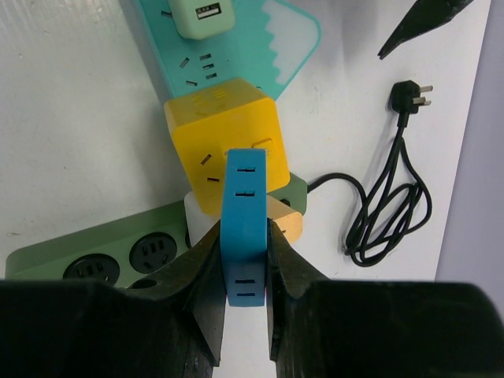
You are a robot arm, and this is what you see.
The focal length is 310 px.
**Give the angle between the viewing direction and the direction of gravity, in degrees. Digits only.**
40

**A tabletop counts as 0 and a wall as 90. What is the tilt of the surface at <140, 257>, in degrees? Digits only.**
2

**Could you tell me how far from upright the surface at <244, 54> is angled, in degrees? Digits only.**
80

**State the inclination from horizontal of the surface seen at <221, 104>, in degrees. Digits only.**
90

